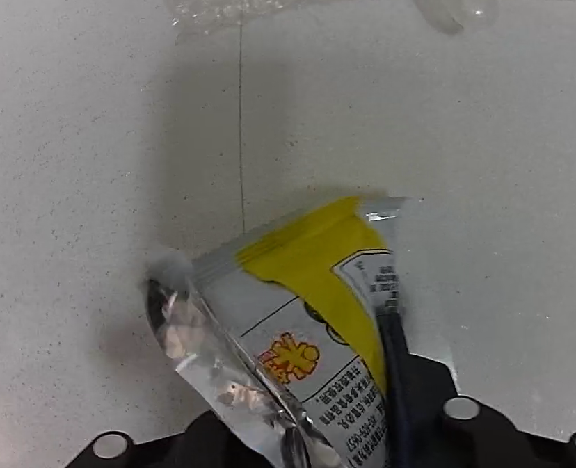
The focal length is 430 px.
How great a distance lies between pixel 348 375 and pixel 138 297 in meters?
0.077

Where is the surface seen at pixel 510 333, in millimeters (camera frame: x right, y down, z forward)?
(78, 36, 135)

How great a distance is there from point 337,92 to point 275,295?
0.083 metres

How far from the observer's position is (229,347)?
80mm

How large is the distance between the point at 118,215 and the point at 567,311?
166 mm

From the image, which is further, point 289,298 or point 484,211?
point 484,211

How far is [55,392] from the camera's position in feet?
0.415

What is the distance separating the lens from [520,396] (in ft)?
0.435

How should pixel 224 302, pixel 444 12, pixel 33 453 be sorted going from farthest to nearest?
pixel 444 12 → pixel 33 453 → pixel 224 302

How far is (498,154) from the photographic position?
142 millimetres

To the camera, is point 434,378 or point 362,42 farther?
point 362,42

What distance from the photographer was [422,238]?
0.138m

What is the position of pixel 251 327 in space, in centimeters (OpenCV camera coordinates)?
(-0.7, 1.8, 8.3)

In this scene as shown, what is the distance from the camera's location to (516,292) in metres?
0.137

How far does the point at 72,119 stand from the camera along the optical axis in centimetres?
13.7

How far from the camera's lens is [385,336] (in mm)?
97

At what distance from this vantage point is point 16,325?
0.128 m

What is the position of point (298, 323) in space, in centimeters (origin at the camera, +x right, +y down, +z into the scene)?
(0.2, 1.8, 8.7)

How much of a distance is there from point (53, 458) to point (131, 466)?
8.8cm

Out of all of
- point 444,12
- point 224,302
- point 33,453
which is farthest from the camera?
point 444,12

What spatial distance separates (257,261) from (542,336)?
11.3 cm

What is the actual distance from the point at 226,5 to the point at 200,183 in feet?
0.228

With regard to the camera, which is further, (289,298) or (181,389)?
(181,389)
